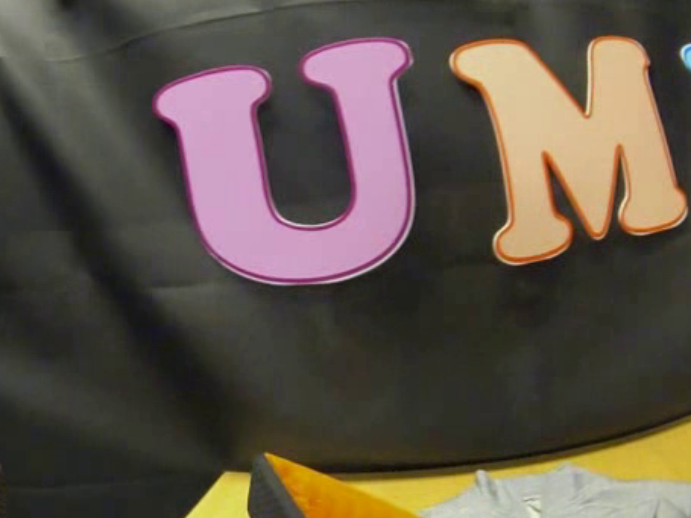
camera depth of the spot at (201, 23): 560 mm
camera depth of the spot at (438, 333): 631 mm
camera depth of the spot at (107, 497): 587 mm
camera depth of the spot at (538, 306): 631 mm
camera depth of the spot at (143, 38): 558 mm
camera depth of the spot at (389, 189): 586 mm
